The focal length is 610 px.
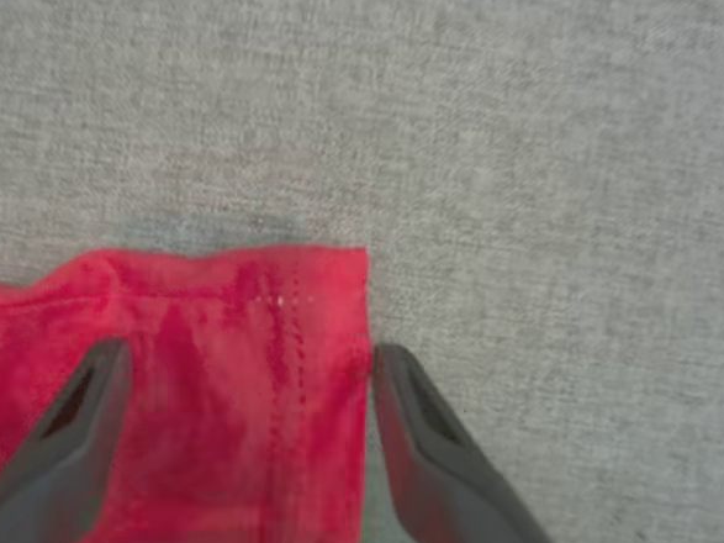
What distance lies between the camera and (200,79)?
0.356ft

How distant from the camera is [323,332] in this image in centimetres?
10.1

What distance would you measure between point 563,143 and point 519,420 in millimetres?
52

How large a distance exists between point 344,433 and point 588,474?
0.166 feet

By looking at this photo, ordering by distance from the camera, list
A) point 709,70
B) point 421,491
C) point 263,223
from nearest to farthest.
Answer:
point 421,491 < point 263,223 < point 709,70

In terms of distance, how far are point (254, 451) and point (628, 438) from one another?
0.072 meters

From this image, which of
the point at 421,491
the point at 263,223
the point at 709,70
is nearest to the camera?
the point at 421,491

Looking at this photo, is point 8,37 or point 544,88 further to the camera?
point 544,88

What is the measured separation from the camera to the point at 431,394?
0.095 metres

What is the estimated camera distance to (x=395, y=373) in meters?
0.098

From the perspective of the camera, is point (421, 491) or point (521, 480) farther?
point (521, 480)

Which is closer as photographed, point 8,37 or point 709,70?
point 8,37

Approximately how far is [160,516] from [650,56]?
125 millimetres

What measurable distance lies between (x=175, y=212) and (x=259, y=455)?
1.80 inches

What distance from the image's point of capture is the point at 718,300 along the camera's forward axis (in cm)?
13.1

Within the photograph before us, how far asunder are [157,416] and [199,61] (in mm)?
64

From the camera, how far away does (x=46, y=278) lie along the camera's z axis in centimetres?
9.6

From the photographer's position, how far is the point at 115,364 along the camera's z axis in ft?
0.292

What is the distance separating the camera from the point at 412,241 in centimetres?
11.7

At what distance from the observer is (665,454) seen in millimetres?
128

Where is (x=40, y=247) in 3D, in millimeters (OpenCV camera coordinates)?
(-57, -5, 100)

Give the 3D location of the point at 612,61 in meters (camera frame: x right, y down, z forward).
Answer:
(0.046, -0.039, 0.128)

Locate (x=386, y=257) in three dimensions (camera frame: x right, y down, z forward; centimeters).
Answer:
(0.4, -0.2, 11.6)
